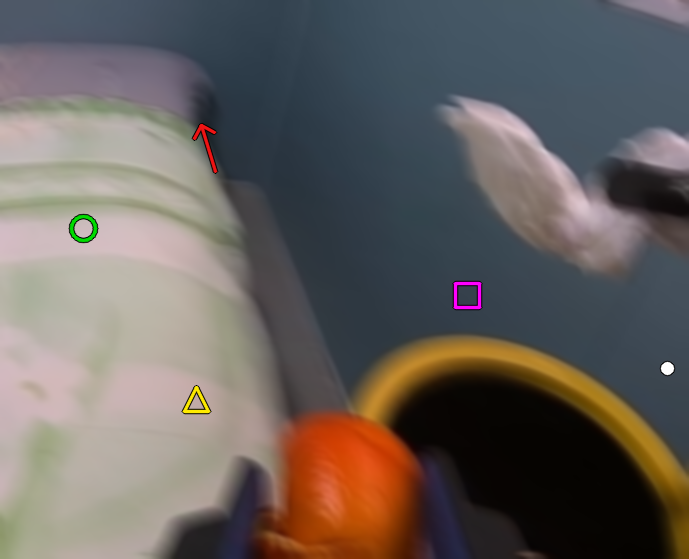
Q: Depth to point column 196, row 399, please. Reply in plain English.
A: From where the picture was taken, point column 196, row 399 is about 316 mm away.
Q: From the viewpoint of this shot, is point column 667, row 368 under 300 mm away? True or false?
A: false
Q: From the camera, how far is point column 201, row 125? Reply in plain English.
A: The depth of point column 201, row 125 is 1709 mm.
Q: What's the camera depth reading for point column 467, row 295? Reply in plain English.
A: The distance between the lens and point column 467, row 295 is 716 mm.
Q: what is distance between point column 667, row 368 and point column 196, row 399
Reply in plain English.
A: A straight line from point column 667, row 368 to point column 196, row 399 would be 402 mm long.
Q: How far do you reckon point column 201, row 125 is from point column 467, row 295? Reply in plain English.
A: The distance from point column 201, row 125 to point column 467, row 295 is 1312 mm.
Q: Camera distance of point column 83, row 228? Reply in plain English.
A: The distance between the lens and point column 83, row 228 is 437 mm.
